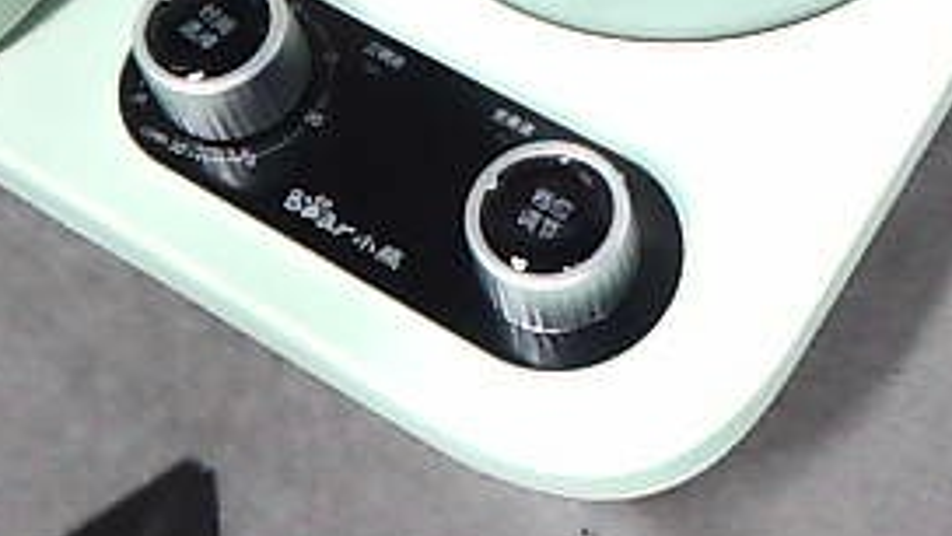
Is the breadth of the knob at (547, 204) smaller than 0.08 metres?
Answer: Yes
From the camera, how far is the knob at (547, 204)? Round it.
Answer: Around 0.31 metres
